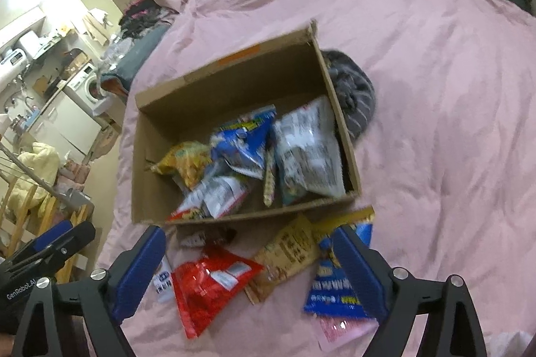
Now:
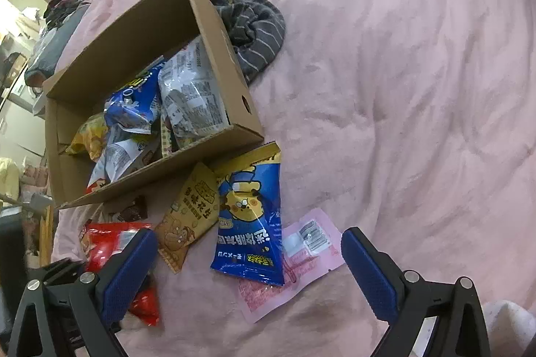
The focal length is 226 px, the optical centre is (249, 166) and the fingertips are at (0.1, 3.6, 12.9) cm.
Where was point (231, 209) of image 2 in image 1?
[333, 260]
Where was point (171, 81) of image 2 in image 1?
[293, 137]
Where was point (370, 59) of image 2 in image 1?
[443, 142]
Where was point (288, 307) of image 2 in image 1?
[363, 338]
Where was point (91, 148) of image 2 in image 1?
[188, 175]
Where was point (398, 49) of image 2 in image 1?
[465, 135]
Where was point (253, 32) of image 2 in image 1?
[354, 102]
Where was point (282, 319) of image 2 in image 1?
[354, 348]
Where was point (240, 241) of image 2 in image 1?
[336, 285]
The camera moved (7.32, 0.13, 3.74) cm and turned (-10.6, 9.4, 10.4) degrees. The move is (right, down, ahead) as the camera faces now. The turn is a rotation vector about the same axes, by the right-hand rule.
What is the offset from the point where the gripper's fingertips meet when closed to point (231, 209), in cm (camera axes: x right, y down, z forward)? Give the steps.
Match in image 1: (333, 260)
Lens distortion: too large to triangulate
Depth by eye ≈ 17.7 cm
Right of the camera = (x − centre x) × depth ÷ focal length = (231 − 249) × 17.7 ÷ 226 = -1.4 cm
Down from the camera = (y − centre y) × depth ÷ focal length = (209 − 166) × 17.7 ÷ 226 = 3.4 cm
From the fingertips = (right, down, depth) − fingertips = (-1.4, 3.4, 17.7) − (0.1, 3.6, 12.9) = (-1.5, -0.2, 4.8) cm
Would the fingertips close on that exact spot? no
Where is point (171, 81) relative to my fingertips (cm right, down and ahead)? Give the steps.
Match in image 1: (293, 137)
Lens distortion: too large to triangulate
Depth by eye ≈ 19.7 cm
Right of the camera ≈ -7.4 cm
Down from the camera ≈ -8.2 cm
From the fingertips = (right, down, depth) − fingertips = (-7.4, -8.2, 19.7) − (0.1, 3.6, 12.9) = (-7.5, -11.8, 6.8) cm
Would the fingertips close on that exact spot? no
